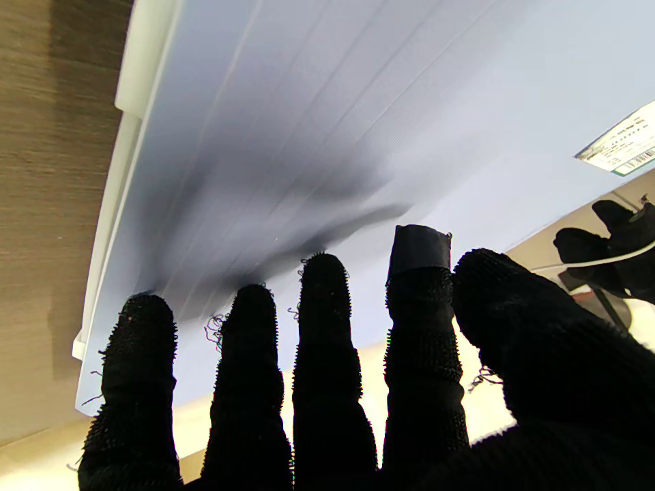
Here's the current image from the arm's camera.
farther-by pixel (9, 467) vs pixel (269, 191) ... 0.239 m.
deeper of pixel (3, 200) and pixel (381, 48) ... Pixel (3, 200).
closer to viewer pixel (97, 43) vs pixel (140, 250) ... Pixel (97, 43).
depth of pixel (97, 86) ... 0.083 m.
pixel (381, 48) to pixel (269, 191) dist ... 0.044 m.
point-to-point distance pixel (140, 250)–pixel (9, 467) ... 0.400 m.
